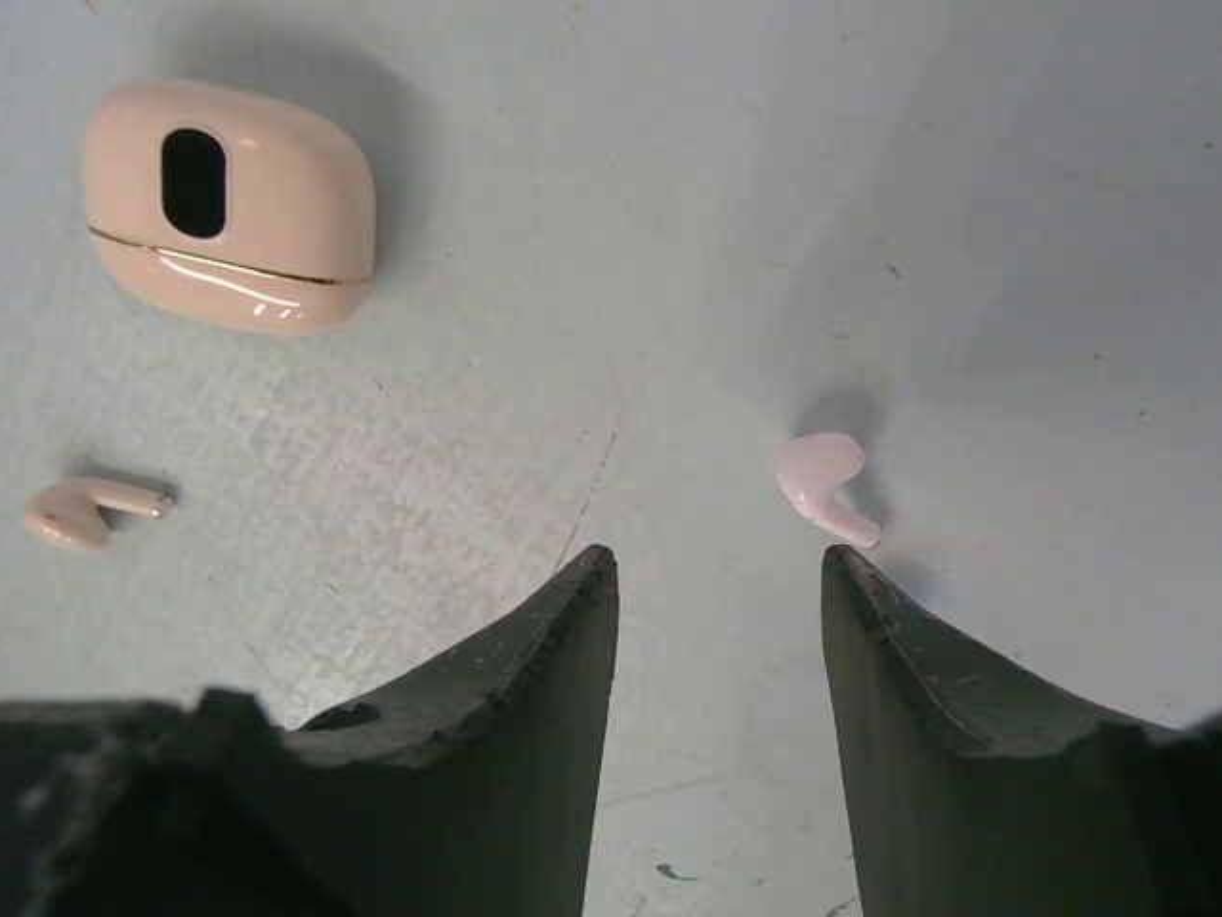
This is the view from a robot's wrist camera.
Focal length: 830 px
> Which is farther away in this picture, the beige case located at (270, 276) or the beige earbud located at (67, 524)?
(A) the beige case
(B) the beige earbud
B
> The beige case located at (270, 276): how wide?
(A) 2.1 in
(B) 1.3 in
A
